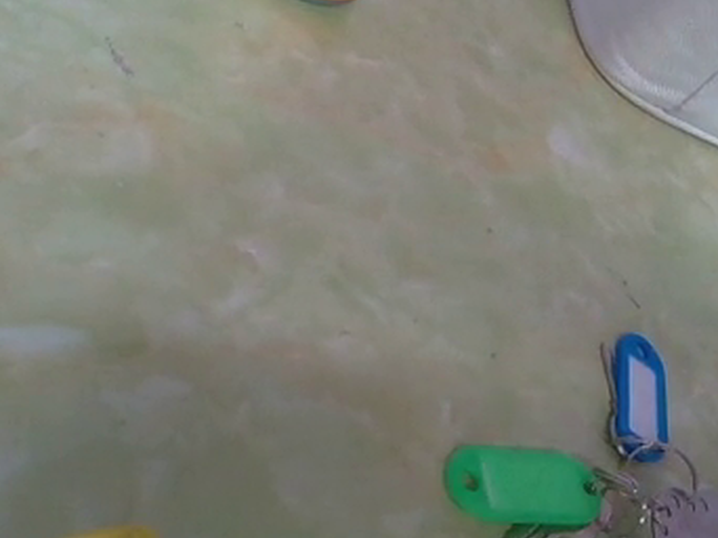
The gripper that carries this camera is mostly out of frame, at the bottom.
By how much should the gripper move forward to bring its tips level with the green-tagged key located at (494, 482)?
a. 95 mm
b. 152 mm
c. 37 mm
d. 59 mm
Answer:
a.
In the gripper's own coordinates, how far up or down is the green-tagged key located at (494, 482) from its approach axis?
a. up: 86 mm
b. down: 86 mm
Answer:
b.
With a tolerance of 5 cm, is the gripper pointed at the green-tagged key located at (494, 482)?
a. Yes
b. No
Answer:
b.
